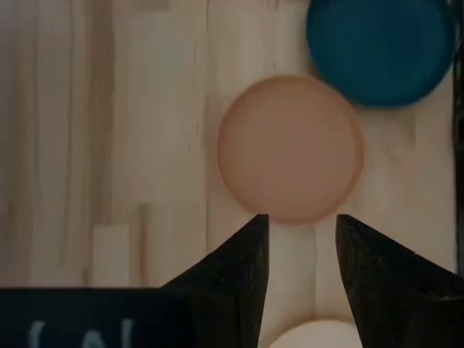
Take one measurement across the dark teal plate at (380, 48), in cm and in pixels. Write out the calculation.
Physical size ≈ 19.7 cm
Opposite edges: (310, 54), (454, 54)
Size in pixels = 454 - 310 = 144 px
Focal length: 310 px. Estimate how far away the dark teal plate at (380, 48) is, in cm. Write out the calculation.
Distance = focal length · physical size / size in pixels = 310 · 19.7 / 144 = 42.4 cm
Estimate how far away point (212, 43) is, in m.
0.400
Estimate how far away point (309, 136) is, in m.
0.411
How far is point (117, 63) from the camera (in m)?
0.386
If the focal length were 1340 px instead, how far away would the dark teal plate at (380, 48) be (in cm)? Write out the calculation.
Distance = focal length · physical size / size in pixels = 1340 · 19.7 / 144 = 183.3 cm
